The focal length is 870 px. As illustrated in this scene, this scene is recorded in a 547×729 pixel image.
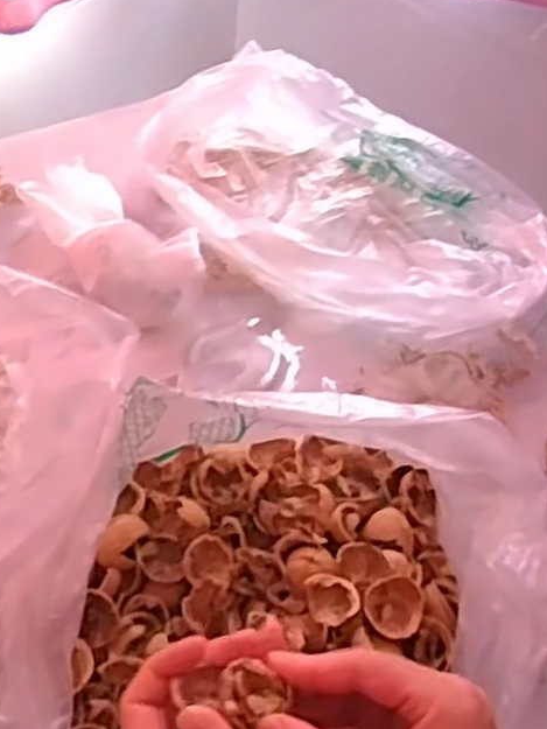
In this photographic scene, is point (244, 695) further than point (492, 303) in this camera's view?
No

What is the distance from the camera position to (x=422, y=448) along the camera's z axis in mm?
540

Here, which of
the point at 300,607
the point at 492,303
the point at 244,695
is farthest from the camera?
the point at 492,303

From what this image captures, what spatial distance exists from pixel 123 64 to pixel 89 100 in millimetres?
89

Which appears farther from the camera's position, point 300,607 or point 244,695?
point 300,607

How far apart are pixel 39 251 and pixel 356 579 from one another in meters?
0.338

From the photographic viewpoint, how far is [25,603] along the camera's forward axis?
1.442ft

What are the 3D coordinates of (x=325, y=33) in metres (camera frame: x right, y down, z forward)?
(0.099, -0.624, 1.588)

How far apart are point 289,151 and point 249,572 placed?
1.282 feet

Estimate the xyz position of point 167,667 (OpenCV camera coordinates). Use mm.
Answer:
(-47, 133, 405)

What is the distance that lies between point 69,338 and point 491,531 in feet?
0.860

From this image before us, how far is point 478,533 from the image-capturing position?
1.637ft

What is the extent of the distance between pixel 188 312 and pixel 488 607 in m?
0.315

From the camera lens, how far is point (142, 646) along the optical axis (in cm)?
49.6

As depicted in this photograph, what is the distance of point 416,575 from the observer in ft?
1.685

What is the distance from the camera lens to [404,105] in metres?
1.592

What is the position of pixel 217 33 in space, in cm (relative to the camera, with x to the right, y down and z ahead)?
(-10.2, -60.2, 152.9)

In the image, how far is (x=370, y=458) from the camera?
1.857ft

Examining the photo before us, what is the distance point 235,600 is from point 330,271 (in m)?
0.248

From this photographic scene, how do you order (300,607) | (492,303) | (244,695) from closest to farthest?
1. (244,695)
2. (300,607)
3. (492,303)

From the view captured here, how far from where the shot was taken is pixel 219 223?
66.3 centimetres

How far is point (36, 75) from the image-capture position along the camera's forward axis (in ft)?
4.838
